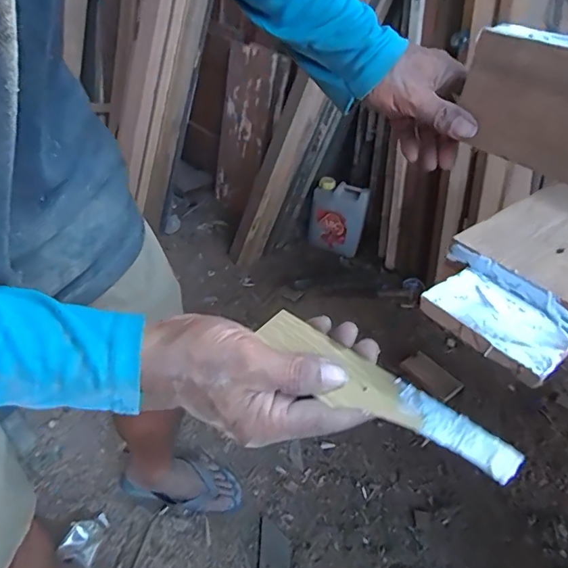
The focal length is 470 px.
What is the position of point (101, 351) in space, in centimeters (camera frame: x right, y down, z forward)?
(-10.9, 4.0, 28.3)

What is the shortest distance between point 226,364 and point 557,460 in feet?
3.96

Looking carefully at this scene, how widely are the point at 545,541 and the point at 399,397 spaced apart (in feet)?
3.31

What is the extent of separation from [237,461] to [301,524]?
20.5cm

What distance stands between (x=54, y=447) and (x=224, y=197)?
127.0cm

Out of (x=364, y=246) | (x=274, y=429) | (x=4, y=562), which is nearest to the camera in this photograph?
(x=274, y=429)

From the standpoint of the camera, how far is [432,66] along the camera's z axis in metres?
0.41

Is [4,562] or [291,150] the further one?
[291,150]

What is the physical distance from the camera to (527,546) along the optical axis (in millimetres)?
1010

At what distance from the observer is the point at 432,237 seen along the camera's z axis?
5.369 ft

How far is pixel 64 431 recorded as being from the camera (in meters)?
1.15

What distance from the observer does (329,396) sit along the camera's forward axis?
30.0 cm

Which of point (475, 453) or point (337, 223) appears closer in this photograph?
point (475, 453)

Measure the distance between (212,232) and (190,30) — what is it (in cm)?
71.2

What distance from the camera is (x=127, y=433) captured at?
90.9cm

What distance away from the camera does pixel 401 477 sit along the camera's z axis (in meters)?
1.12

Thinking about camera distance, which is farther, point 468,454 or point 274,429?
point 274,429

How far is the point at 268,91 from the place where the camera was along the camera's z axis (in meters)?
1.77

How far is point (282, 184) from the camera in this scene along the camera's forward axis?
1.72 metres

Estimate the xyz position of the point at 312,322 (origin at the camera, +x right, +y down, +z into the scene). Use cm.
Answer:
(2.1, 2.8, 34.9)

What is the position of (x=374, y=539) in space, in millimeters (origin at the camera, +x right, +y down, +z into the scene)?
(194, 544, 1005)

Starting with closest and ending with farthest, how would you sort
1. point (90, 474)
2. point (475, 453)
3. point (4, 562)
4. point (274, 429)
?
1. point (475, 453)
2. point (274, 429)
3. point (4, 562)
4. point (90, 474)

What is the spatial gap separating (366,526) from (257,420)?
0.88m
